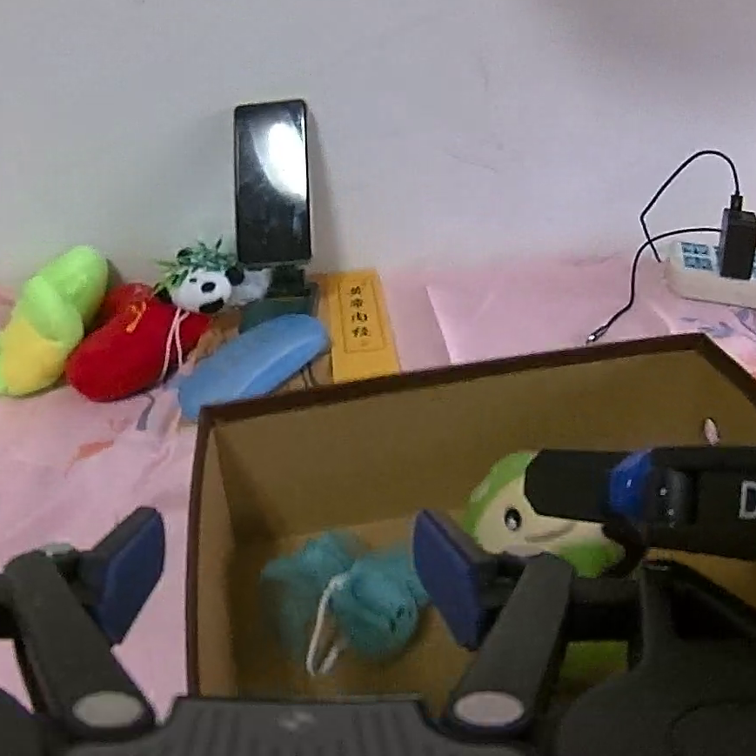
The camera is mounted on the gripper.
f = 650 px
To list the red plush near 132,350 after the yellow book when naming things across the image from one edge to the other, which edge, left or right, do you begin at? -> Right
Which half of the frame is the worse place to drop a tool that must not touch the red plush near 132,350, right or left? -> Left
Working up from the photo's lower edge, would the dark phone be met later than the lime-green plush near 36,332? -> Yes
